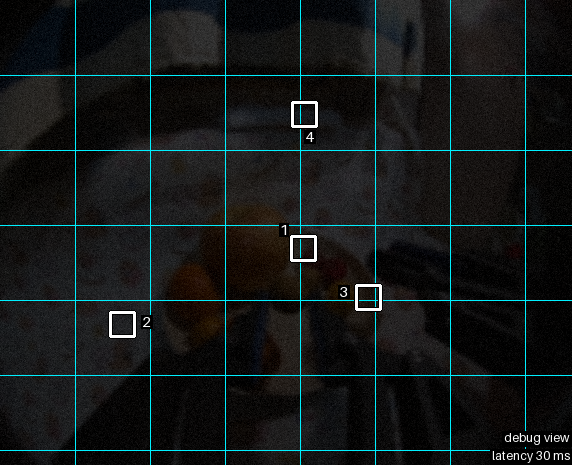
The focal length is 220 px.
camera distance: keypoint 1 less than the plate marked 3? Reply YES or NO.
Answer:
NO
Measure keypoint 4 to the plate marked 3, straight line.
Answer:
approx. 7.8 inches
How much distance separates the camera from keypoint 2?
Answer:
approx. 6.4 inches
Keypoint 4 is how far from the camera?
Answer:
approx. 8.3 inches
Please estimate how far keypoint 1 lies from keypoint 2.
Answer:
approx. 8.7 inches
